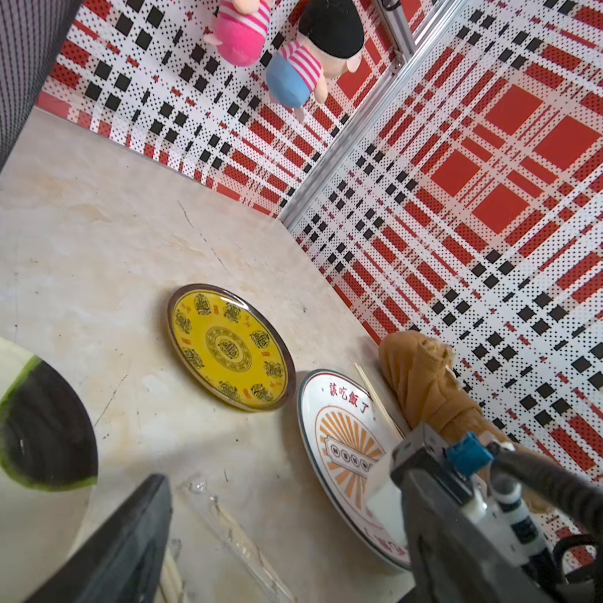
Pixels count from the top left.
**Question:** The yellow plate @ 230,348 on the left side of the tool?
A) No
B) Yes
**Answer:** B

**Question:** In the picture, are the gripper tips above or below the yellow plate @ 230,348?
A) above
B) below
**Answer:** B

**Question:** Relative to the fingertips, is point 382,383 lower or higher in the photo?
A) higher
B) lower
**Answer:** A

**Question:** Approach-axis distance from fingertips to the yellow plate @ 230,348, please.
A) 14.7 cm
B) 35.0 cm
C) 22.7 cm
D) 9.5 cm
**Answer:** C

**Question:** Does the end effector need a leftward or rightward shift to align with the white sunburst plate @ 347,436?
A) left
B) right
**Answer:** B

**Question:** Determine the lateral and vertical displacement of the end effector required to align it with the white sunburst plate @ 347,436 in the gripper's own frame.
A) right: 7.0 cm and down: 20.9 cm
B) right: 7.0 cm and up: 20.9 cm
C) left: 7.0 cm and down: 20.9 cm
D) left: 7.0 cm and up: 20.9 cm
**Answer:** A

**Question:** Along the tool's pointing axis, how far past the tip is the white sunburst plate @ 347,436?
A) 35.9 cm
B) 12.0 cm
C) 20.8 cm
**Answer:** C

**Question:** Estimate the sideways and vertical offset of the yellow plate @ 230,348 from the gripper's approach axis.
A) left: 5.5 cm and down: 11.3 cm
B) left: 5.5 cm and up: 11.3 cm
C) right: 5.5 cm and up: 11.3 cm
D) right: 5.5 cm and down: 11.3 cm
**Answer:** A

